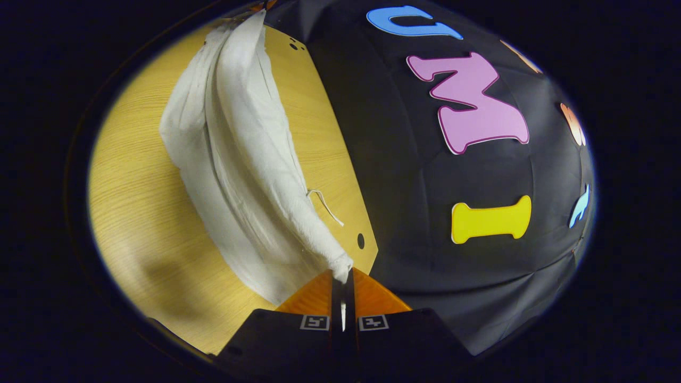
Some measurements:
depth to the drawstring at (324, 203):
368 mm.
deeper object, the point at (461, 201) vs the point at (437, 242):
The point at (437, 242).
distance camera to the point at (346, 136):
556 mm.
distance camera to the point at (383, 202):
570 mm.
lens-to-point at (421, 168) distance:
465 mm.
